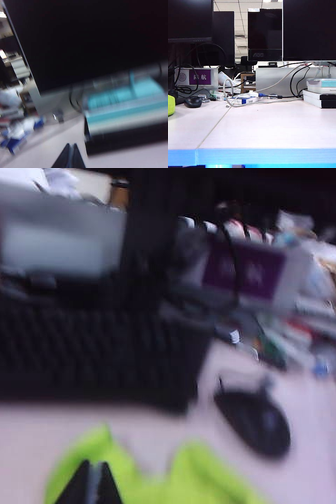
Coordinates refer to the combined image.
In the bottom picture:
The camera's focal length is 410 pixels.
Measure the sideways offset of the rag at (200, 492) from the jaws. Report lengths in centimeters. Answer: Maybe 6.4cm to the right.
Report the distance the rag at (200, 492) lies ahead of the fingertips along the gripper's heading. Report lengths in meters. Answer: 0.170m ahead.
